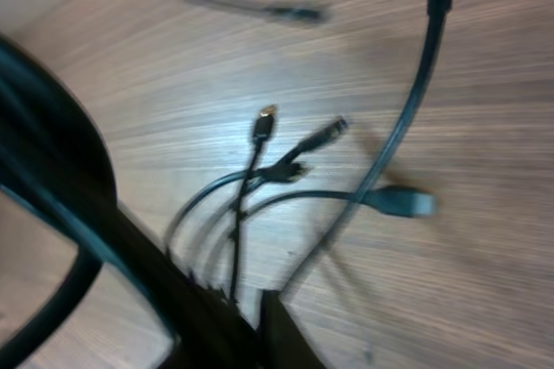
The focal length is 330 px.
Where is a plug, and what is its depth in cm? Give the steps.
Pixel: (403, 201)
Edge pixels: (400, 186), (400, 215)
Size in pixels = 215 - 186 = 29 px
Physical size ≈ 2.1 cm
Depth = focal length · physical size / size in pixels = 330 · 2.1 / 29 = 23.9 cm
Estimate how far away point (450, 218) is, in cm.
21.4
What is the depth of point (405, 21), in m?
0.241
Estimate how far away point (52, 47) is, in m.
0.594
